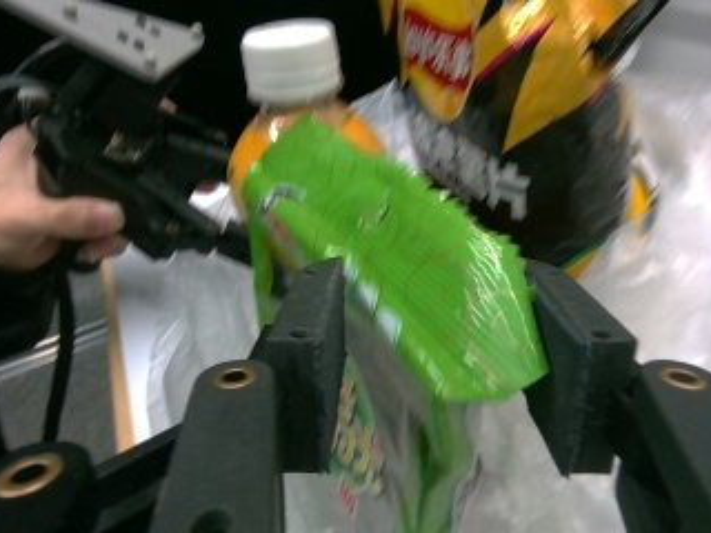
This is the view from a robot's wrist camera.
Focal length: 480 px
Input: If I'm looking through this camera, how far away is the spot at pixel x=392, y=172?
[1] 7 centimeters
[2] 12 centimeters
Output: 2
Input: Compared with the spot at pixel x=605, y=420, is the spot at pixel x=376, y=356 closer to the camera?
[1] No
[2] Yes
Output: 1
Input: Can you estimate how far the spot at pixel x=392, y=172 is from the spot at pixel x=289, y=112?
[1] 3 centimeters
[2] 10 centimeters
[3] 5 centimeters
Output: 3
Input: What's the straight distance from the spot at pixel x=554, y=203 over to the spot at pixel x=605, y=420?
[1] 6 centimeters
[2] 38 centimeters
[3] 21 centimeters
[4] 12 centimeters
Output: 4
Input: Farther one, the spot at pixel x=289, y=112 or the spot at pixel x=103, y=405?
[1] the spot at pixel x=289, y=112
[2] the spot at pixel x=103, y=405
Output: 2
